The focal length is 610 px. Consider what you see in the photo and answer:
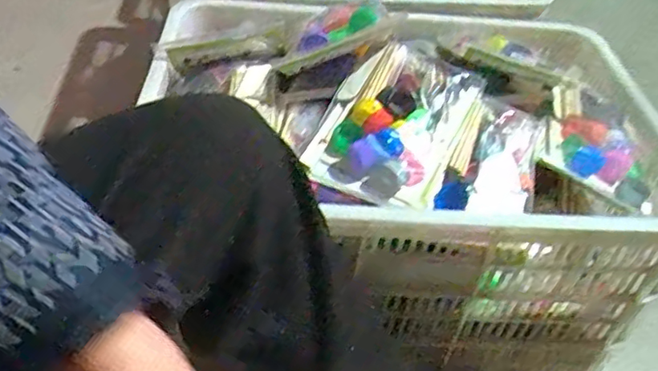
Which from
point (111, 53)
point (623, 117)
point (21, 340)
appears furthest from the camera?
point (111, 53)

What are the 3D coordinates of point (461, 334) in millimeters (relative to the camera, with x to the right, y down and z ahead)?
(152, 172, 699)

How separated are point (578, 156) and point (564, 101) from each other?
9.1 centimetres

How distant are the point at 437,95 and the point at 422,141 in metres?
0.05

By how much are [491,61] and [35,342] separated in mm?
579

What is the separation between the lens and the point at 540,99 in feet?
2.38

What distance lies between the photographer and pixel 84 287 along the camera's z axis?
268mm

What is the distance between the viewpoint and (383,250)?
0.60 metres

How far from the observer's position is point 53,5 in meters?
1.36

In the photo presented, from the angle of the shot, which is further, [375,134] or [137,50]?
[137,50]

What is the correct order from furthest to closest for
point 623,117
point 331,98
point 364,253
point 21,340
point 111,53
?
point 111,53, point 623,117, point 331,98, point 364,253, point 21,340

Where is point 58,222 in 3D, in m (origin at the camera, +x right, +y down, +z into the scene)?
(-0.126, 0.017, 0.284)

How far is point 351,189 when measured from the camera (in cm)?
61.1

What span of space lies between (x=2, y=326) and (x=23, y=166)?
0.08 m

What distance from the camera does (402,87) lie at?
649mm

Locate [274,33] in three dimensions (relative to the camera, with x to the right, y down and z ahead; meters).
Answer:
(-0.066, -0.182, 0.724)

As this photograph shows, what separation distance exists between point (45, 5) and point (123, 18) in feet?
0.55

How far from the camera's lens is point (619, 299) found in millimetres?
665

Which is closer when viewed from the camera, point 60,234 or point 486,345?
point 60,234

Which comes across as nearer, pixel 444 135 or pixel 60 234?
pixel 60 234

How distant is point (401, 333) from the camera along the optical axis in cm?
67.2

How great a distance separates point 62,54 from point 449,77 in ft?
3.25

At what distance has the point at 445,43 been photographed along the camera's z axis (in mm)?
841
